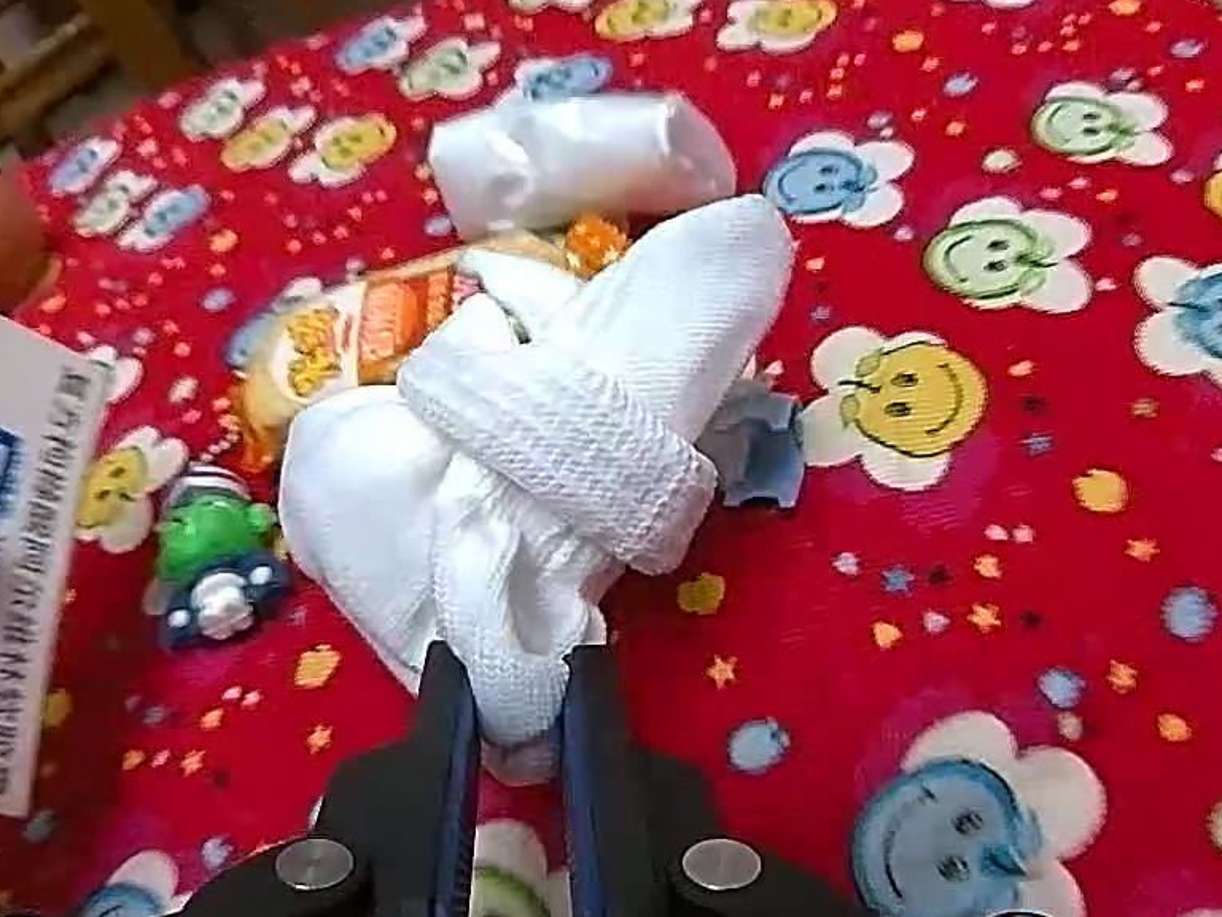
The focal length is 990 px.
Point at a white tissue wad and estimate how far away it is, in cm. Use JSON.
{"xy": [624, 150], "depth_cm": 21.0}
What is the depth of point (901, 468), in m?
0.167
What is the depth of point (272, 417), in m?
0.207
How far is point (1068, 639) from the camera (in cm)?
13.5
